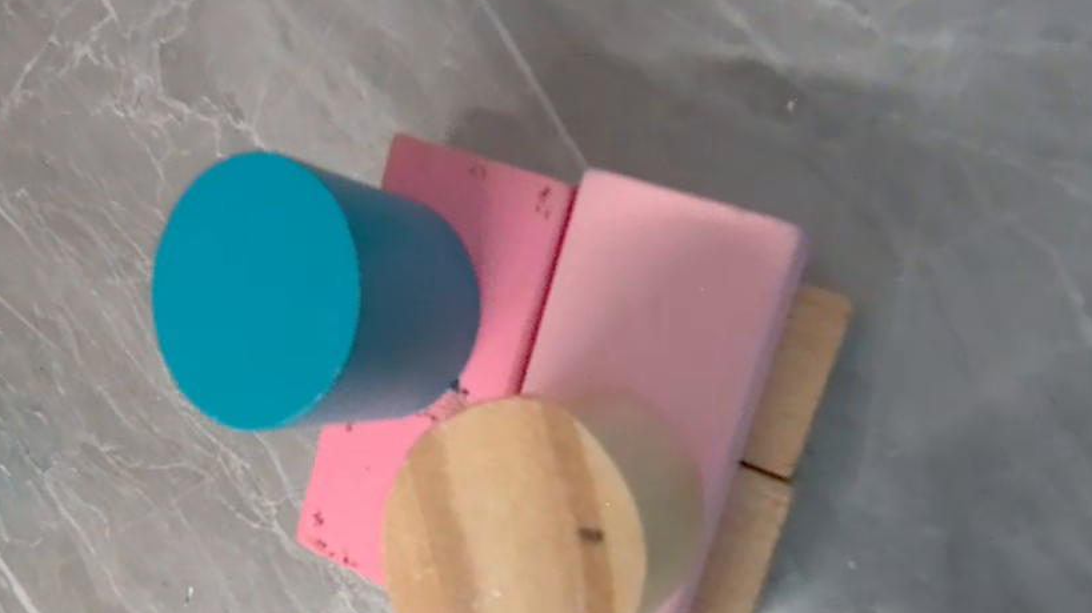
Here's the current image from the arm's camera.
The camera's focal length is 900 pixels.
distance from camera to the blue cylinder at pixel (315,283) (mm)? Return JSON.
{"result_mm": 99}
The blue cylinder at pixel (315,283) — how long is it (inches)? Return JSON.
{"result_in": 1.6}
